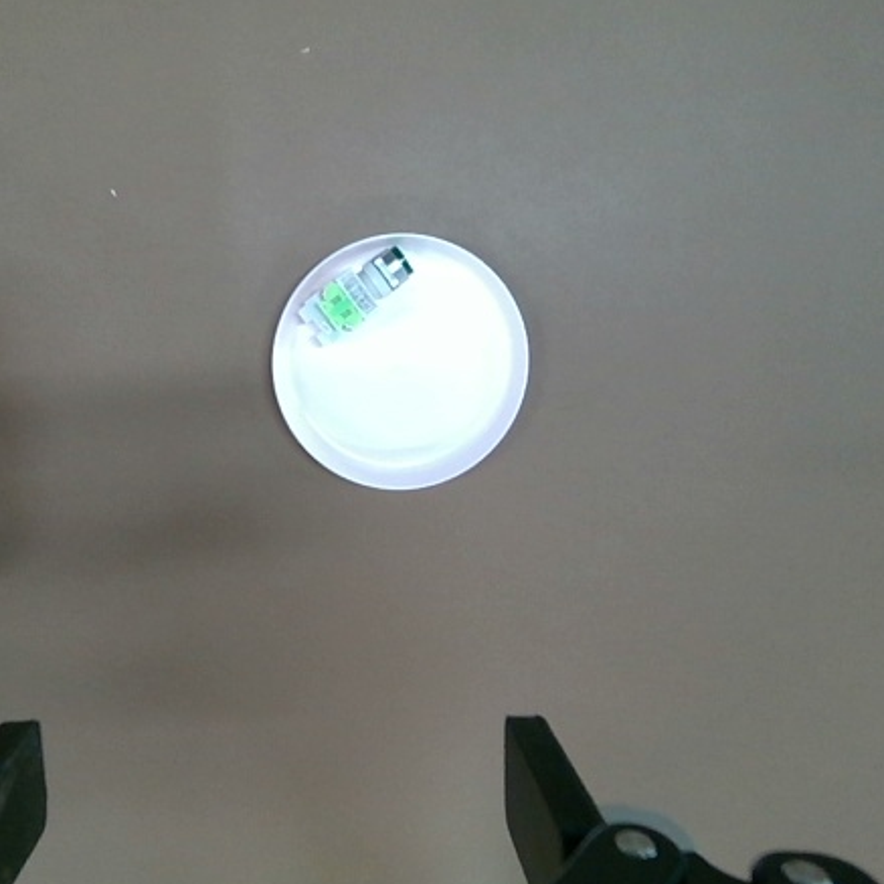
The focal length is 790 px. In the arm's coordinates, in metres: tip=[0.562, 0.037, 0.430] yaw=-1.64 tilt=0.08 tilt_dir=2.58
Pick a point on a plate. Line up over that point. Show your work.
Plate: pixel (399, 405)
Where the gripper would land: (327, 423)
Gap right in the image ≈ 0.053 m
Gap up in the image ≈ 0.013 m
Image right, in the arm's axes = (cos(yaw), sin(yaw)) = (cos(-1.64), sin(-1.64)) = (-0.069, -0.998)
Image up, in the arm's axes = (-sin(yaw), cos(yaw)) = (0.998, -0.069)
Move = gap right × image right + gap up × image up = 0.053 × (-0.069, -0.998) + 0.013 × (0.998, -0.069) = (0.009, -0.054) m
New position = tip + move = (0.562, 0.037) + (0.009, -0.054) = (0.571, -0.017) m
Length of the move = √(0.009² + (-0.054)²) = 0.055 m
Lined up already (within 0.02 m)? 0.055 ≥ 0.02, so no
